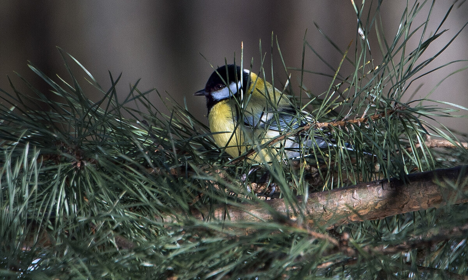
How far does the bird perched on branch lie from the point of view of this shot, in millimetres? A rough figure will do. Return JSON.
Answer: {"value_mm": 418}
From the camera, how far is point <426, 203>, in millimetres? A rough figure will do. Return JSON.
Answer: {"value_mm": 338}
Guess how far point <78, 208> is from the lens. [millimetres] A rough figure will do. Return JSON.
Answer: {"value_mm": 358}
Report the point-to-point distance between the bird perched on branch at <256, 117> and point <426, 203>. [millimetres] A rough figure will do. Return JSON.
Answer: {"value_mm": 130}
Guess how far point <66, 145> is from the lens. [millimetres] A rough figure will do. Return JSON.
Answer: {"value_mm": 364}
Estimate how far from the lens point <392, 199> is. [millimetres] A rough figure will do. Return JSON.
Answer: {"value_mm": 342}
